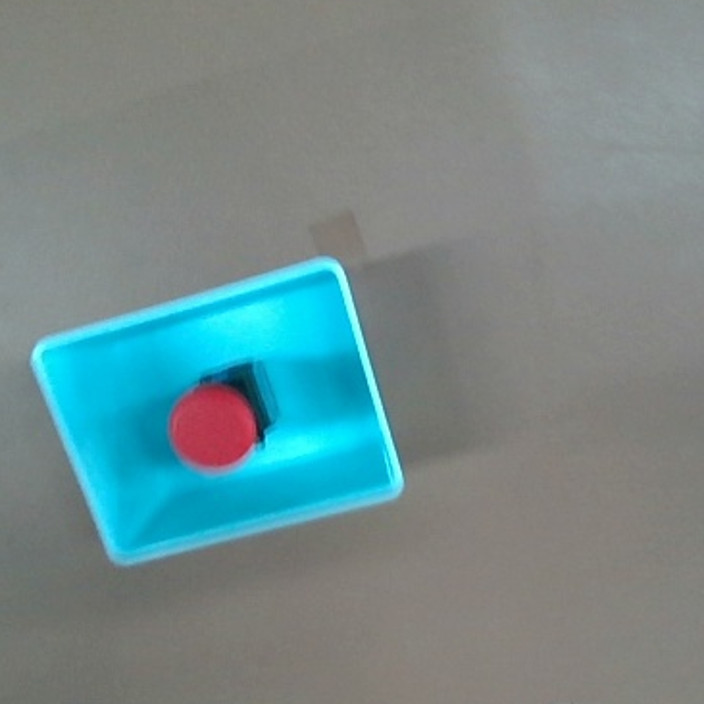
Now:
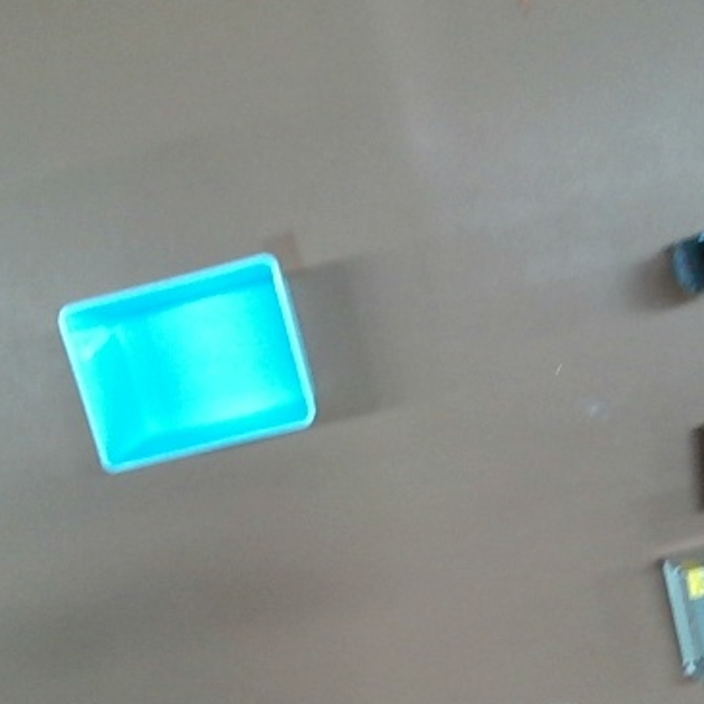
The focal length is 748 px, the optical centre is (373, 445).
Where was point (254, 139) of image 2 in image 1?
[294, 79]
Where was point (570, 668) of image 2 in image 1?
out of view
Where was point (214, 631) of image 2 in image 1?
out of view
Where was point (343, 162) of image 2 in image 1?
[421, 109]
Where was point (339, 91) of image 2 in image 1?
[415, 3]
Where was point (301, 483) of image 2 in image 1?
[369, 545]
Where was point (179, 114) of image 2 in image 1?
[186, 45]
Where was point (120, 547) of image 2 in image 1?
[137, 629]
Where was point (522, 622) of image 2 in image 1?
out of view
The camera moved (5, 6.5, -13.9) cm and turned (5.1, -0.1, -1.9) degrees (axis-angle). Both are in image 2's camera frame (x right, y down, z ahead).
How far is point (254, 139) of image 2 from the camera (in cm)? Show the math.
Match in image 1: (294, 79)
Lens distortion: small
Without the rotation = (294, 79) rotated by (-5.1, 0.1, 1.9) degrees = (309, 156)
Shift in x = 309 − 254 = 55 px
Pixels from centre = 309 − 373 = -64 px
Depth = (focal length × move right − pixels from centre × move ahead) / shift = (748 × 5 − (-64) × (-13.9)) / 55 = (3740 − 889.6) / 55 = 2850.4 / 55 = 51.8 cm
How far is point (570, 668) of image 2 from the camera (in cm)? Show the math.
Match in image 1: out of view, so can't triangulate
Depth ≈ 57.3 cm
